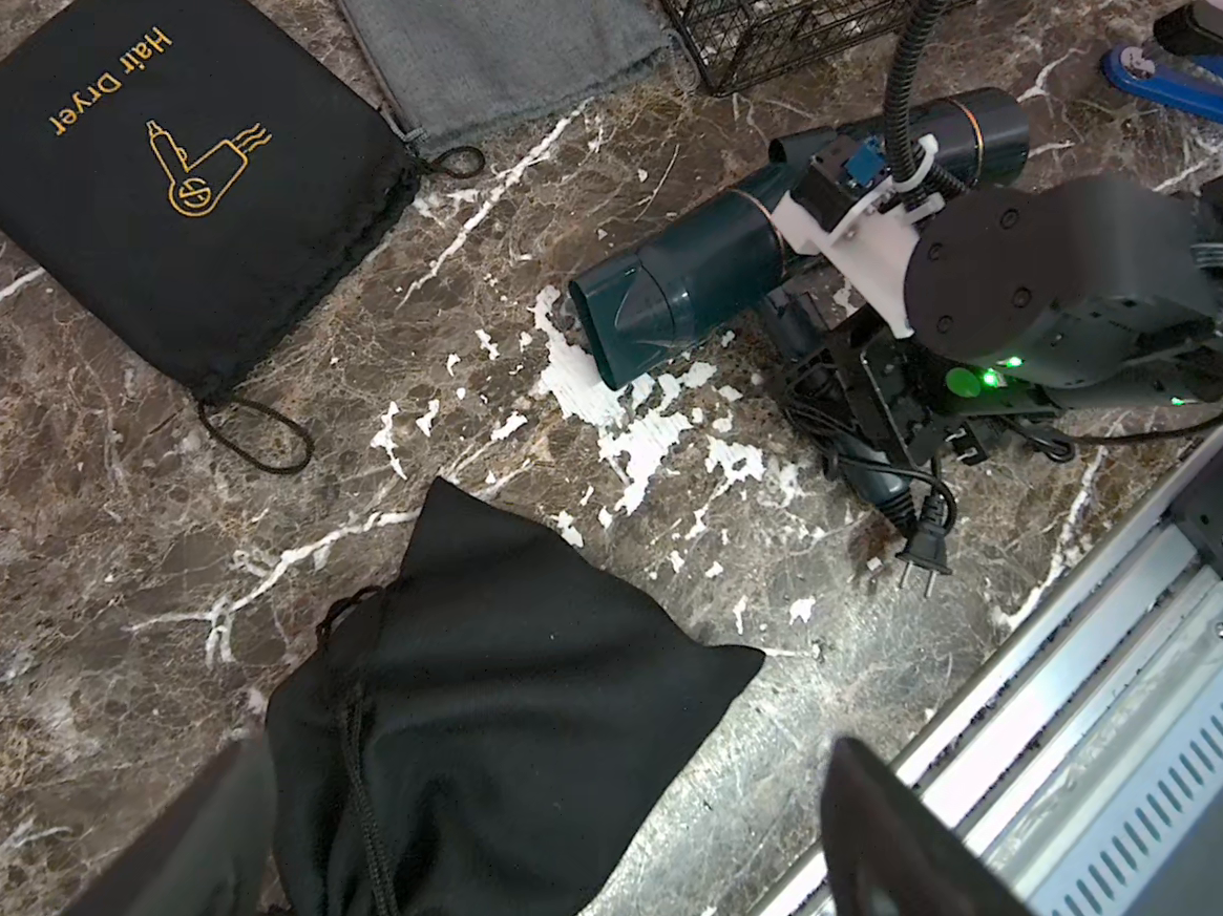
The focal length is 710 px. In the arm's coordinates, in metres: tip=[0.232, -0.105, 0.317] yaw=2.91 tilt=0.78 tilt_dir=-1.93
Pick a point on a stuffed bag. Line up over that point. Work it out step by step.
Stuffed bag: pixel (496, 670)
Going straight down, the gripper lands at: (477, 658)
Offset right in the image ≈ 0.008 m
Offset up in the image ≈ -0.005 m
Image right, in the arm's axes = (cos(yaw), sin(yaw)) = (cos(2.91), sin(2.91)) = (-0.973, 0.230)
Image up, in the arm's axes = (-sin(yaw), cos(yaw)) = (-0.230, -0.973)
Move = offset right * image right + offset up * image up = 0.008 * (-0.973, 0.230) + (-0.005) * (-0.230, -0.973) = (-0.007, 0.007) m
New position = tip + move = (0.232, -0.105) + (-0.007, 0.007) = (0.225, -0.098) m
Distance to move = sqrt((-0.007)^2 + 0.007^2) = 0.010 m
Lined up to begin with (within 0.02 m)? 0.010 < 0.02, so yes
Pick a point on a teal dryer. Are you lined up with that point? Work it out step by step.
Teal dryer: pixel (691, 277)
Going straight down, the gripper lands at: (477, 658)
Offset right in the image ≈ 0.115 m
Offset up in the image ≈ 0.185 m
Image right, in the arm's axes = (cos(yaw), sin(yaw)) = (cos(2.91), sin(2.91)) = (-0.973, 0.230)
Image up, in the arm's axes = (-sin(yaw), cos(yaw)) = (-0.230, -0.973)
Move = offset right * image right + offset up * image up = 0.115 * (-0.973, 0.230) + 0.185 * (-0.230, -0.973) = (-0.154, -0.154) m
New position = tip + move = (0.232, -0.105) + (-0.154, -0.154) = (0.078, -0.259) m
Distance to move = sqrt((-0.154)^2 + (-0.154)^2) = 0.218 m
Lined up (within 0.02 m)? 0.218 >= 0.02, so no
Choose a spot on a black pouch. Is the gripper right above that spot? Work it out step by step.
Black pouch: pixel (169, 182)
Going straight down, the gripper lands at: (477, 658)
Offset right in the image ≈ -0.192 m
Offset up in the image ≈ 0.255 m
Image right, in the arm's axes = (cos(yaw), sin(yaw)) = (cos(2.91), sin(2.91)) = (-0.973, 0.230)
Image up, in the arm's axes = (-sin(yaw), cos(yaw)) = (-0.230, -0.973)
Move = offset right * image right + offset up * image up = -0.192 * (-0.973, 0.230) + 0.255 * (-0.230, -0.973) = (0.128, -0.292) m
New position = tip + move = (0.232, -0.105) + (0.128, -0.292) = (0.360, -0.397) m
Distance to move = sqrt(0.128^2 + (-0.292)^2) = 0.319 m
Lined up (within 0.02 m)? 0.319 >= 0.02, so no
